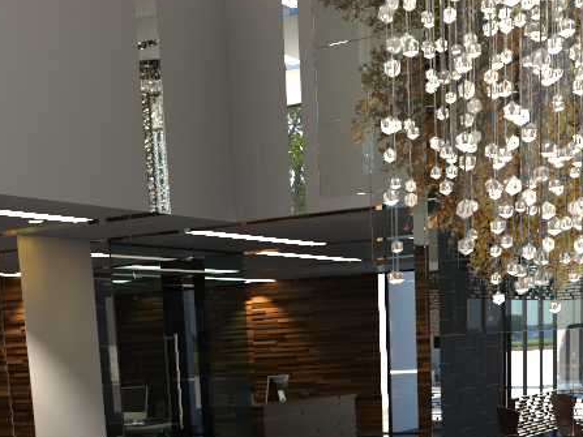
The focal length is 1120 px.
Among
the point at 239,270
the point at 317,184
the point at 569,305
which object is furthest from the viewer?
the point at 239,270

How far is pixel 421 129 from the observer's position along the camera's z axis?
926 cm

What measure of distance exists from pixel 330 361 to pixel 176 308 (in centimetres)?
763

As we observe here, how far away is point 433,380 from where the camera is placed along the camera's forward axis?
10024mm

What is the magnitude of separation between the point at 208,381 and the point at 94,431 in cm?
220

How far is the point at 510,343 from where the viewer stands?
31.9 ft

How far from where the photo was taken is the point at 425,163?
9.22m

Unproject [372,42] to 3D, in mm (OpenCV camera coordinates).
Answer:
(618, -1273, 9528)

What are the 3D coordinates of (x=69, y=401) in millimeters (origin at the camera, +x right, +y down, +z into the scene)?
(-2246, 1764, 11406)

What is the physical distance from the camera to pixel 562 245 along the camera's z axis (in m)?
8.62

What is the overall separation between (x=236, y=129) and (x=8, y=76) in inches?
115

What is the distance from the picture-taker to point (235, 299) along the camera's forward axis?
14.3 metres

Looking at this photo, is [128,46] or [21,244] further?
[21,244]

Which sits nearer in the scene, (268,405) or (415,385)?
(268,405)

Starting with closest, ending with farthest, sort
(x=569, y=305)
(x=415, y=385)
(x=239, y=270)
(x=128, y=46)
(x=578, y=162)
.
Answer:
(x=578, y=162) → (x=569, y=305) → (x=128, y=46) → (x=239, y=270) → (x=415, y=385)

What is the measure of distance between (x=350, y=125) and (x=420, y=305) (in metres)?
1.67

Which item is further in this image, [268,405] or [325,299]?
[325,299]

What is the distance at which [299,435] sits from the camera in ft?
50.4

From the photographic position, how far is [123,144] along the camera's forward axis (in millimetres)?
9764

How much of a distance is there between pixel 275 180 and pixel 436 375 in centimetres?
237

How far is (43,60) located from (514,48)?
3433 millimetres

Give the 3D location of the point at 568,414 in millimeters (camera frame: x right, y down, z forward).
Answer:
(2310, 1563, 9400)

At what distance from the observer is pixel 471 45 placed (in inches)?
141
